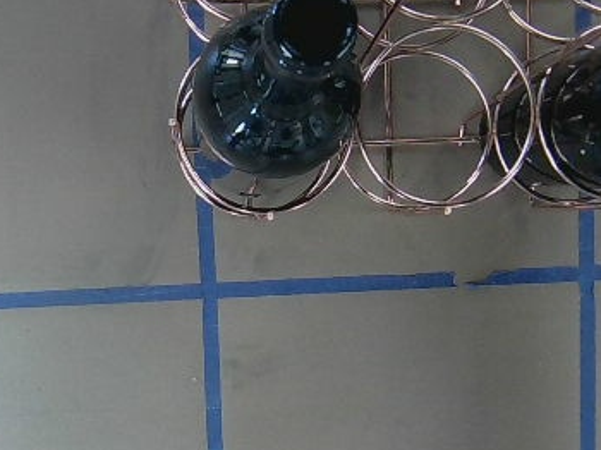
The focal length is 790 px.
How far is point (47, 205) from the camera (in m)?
0.492
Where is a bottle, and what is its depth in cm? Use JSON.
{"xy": [277, 72], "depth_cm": 24.8}
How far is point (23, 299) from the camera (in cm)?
49.7
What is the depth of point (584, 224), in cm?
49.7
